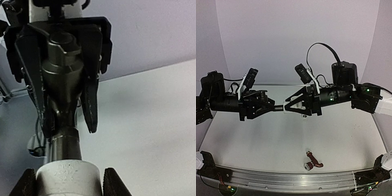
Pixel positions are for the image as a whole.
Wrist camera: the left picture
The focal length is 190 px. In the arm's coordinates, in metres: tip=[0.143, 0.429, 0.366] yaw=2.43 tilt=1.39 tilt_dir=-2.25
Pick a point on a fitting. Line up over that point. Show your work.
Fitting: pixel (66, 182)
Where the gripper would land: (74, 175)
Error right in the picture ≈ -0.002 m
Error up in the picture ≈ -0.010 m
Picture right, in the arm's axes = (cos(yaw), sin(yaw)) = (cos(2.43), sin(2.43)) = (-0.757, 0.653)
Picture up, in the arm's axes = (-sin(yaw), cos(yaw)) = (-0.653, -0.757)
Move = error right × picture right + error up × picture up = -0.002 × (-0.757, 0.653) + (-0.010) × (-0.653, -0.757) = (0.008, 0.006) m
New position = tip + move = (0.143, 0.429) + (0.008, 0.006) = (0.151, 0.435) m
Distance to move = √(0.008² + 0.006²) = 0.010 m
Lined up to begin with (within 0.02 m)? 0.010 < 0.02, so yes
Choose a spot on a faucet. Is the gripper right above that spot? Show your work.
Faucet: pixel (64, 74)
Where the gripper would land: (74, 175)
Error right in the picture ≈ 0.000 m
Error up in the picture ≈ 0.052 m
Picture right, in the arm's axes = (cos(yaw), sin(yaw)) = (cos(2.43), sin(2.43)) = (-0.757, 0.653)
Picture up, in the arm's axes = (-sin(yaw), cos(yaw)) = (-0.653, -0.757)
Move = error right × picture right + error up × picture up = 0.000 × (-0.757, 0.653) + 0.052 × (-0.653, -0.757) = (-0.034, -0.039) m
New position = tip + move = (0.143, 0.429) + (-0.034, -0.039) = (0.109, 0.390) m
Distance to move = √((-0.034)² + (-0.039)²) = 0.052 m
Lined up (within 0.02 m)? 0.052 ≥ 0.02, so no
